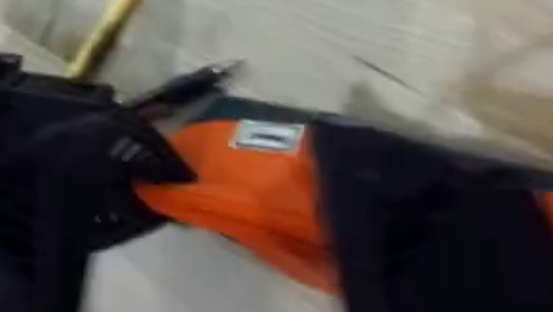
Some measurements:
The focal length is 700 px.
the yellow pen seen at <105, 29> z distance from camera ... 43 cm
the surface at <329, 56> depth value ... 39 cm
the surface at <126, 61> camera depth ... 43 cm
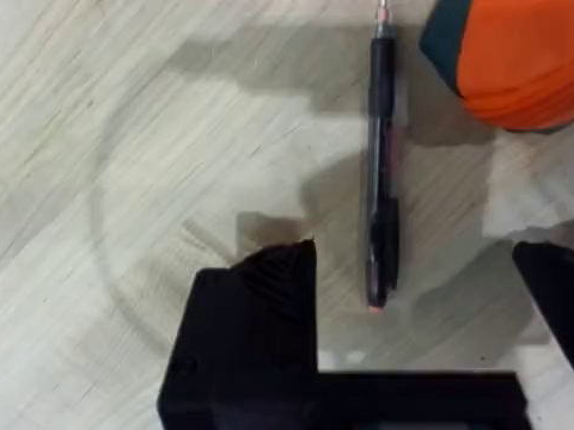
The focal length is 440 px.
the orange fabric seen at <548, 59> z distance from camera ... 13 cm
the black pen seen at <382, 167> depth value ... 20 cm
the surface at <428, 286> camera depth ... 22 cm
